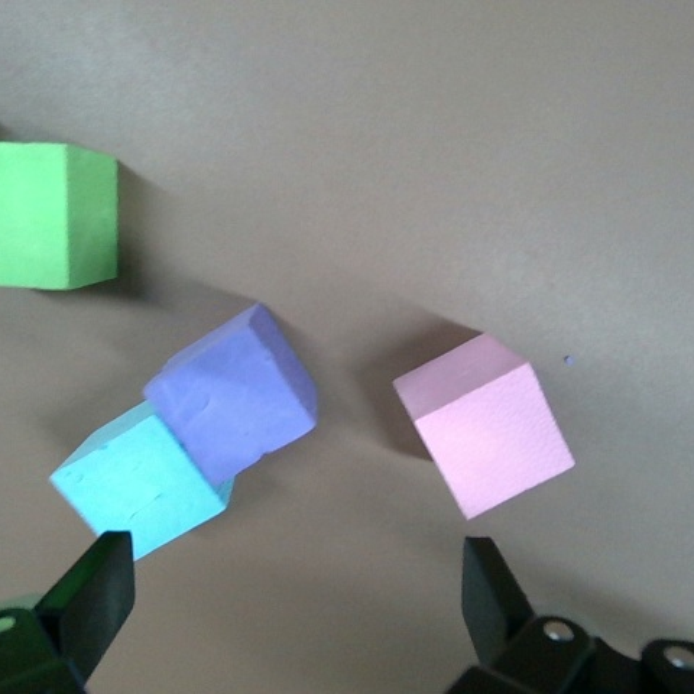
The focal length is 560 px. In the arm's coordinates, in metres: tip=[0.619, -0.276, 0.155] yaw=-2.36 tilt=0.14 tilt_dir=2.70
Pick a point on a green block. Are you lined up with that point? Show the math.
Green block: at (19, 216)
Going straight down, the gripper lands at: (301, 436)
Error right in the picture ≈ -0.114 m
Error up in the picture ≈ 0.105 m
Picture right, in the arm's axes = (cos(yaw), sin(yaw)) = (cos(-2.36), sin(-2.36)) = (-0.710, -0.704)
Picture up, in the arm's axes = (-sin(yaw), cos(yaw)) = (0.704, -0.710)
Move = error right × picture right + error up × picture up = -0.114 × (-0.710, -0.704) + 0.105 × (0.704, -0.710) = (0.155, 0.006) m
Goal = tip + move = (0.619, -0.276) + (0.155, 0.006) = (0.774, -0.270) m
Length of the move = √(0.155² + 0.006²) = 0.155 m
Lined up (within 0.02 m)? 0.155 ≥ 0.02, so no
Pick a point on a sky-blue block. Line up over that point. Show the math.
Sky-blue block: at (133, 483)
Going straight down, the gripper lands at: (301, 436)
Error right in the picture ≈ -0.081 m
Error up in the picture ≈ -0.022 m
Picture right, in the arm's axes = (cos(yaw), sin(yaw)) = (cos(-2.36), sin(-2.36)) = (-0.710, -0.704)
Picture up, in the arm's axes = (-sin(yaw), cos(yaw)) = (0.704, -0.710)
Move = error right × picture right + error up × picture up = -0.081 × (-0.710, -0.704) + (-0.022) × (0.704, -0.710) = (0.042, 0.073) m
Goal = tip + move = (0.619, -0.276) + (0.042, 0.073) = (0.661, -0.203) m
Length of the move = √(0.042² + 0.073²) = 0.084 m
Lined up to begin with (within 0.02 m)? 0.084 ≥ 0.02, so no
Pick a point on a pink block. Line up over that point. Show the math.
Pink block: at (485, 421)
Going straight down, the gripper lands at: (301, 436)
Error right in the picture ≈ 0.086 m
Error up in the picture ≈ 0.007 m
Picture right, in the arm's axes = (cos(yaw), sin(yaw)) = (cos(-2.36), sin(-2.36)) = (-0.710, -0.704)
Picture up, in the arm's axes = (-sin(yaw), cos(yaw)) = (0.704, -0.710)
Move = error right × picture right + error up × picture up = 0.086 × (-0.710, -0.704) + 0.007 × (0.704, -0.710) = (-0.056, -0.066) m
Goal = tip + move = (0.619, -0.276) + (-0.056, -0.066) = (0.563, -0.342) m
Length of the move = √((-0.056)² + (-0.066)²) = 0.087 m
Lined up to begin with (within 0.02 m)? 0.087 ≥ 0.02, so no
